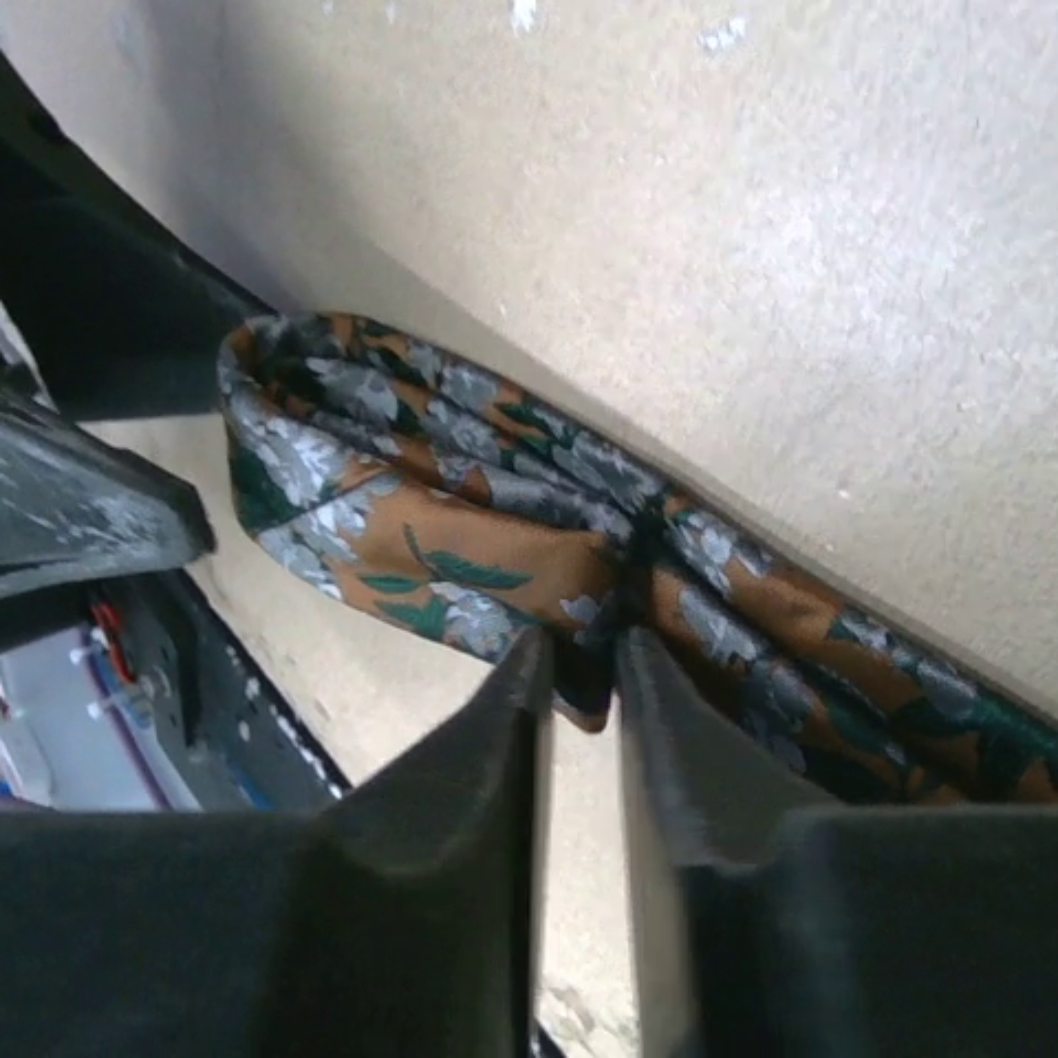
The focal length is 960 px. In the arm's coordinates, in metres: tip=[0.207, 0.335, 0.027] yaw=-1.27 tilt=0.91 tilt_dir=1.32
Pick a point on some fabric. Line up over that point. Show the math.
Fabric: pixel (450, 508)
Going straight down, the gripper lands at: (656, 607)
Error right in the image ≈ -0.016 m
Error up in the image ≈ 0.022 m
Image right, in the arm's axes = (cos(yaw), sin(yaw)) = (cos(-1.27), sin(-1.27)) = (0.296, -0.955)
Image up, in the arm's axes = (-sin(yaw), cos(yaw)) = (0.955, 0.296)
Move = error right × image right + error up × image up = -0.016 × (0.296, -0.955) + 0.022 × (0.955, 0.296) = (0.016, 0.022) m
Target = tip + move = (0.207, 0.335) + (0.016, 0.022) = (0.223, 0.357) m
Length of the move = √(0.016² + 0.022²) = 0.027 m
Lined up to begin with (within 0.02 m)? 0.027 ≥ 0.02, so no
